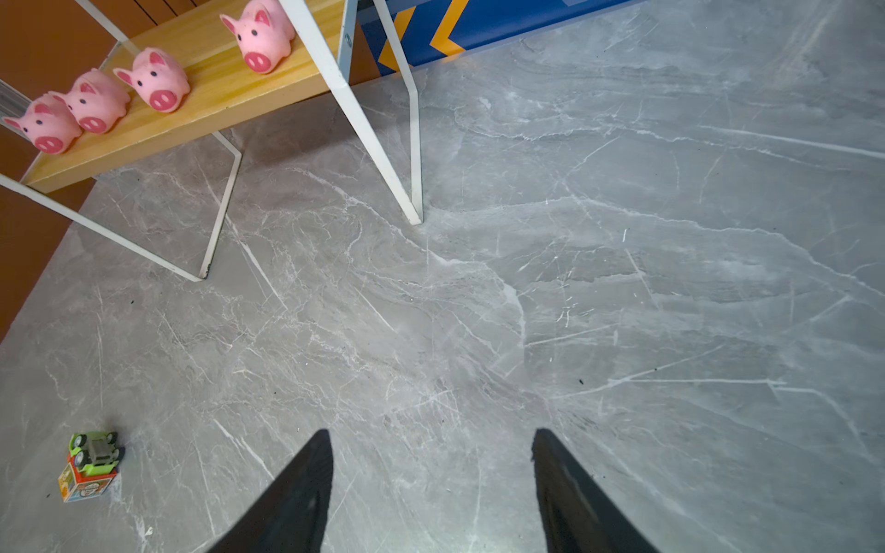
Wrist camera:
1. Before grasping the car, what lateral and vertical alignment move is needed? A rough figure will do.
0.32 m to the left / 0.19 m down
2. Looking down the gripper's axis, how far ahead of the tips is the car? A rough figure will do.
0.13 m
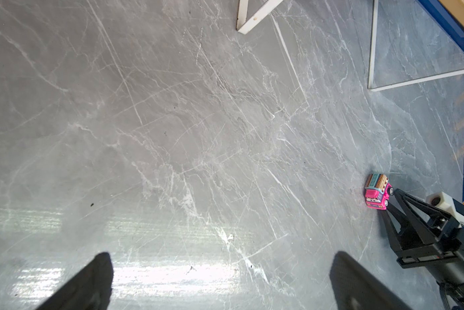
3. Looking down the gripper's axis, how far ahead of the tips is the pink-and-green car? A rough figure will do.
0.24 m
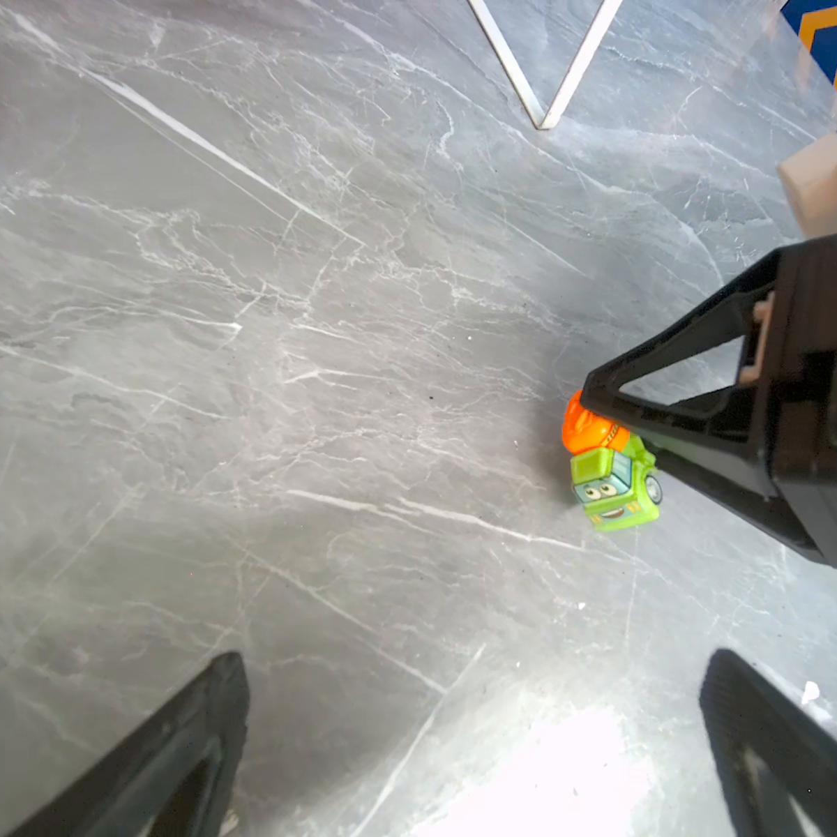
4. Looking down the gripper's axis, how far ahead of the tips is the orange-and-green toy car? A rough figure will do.
0.09 m
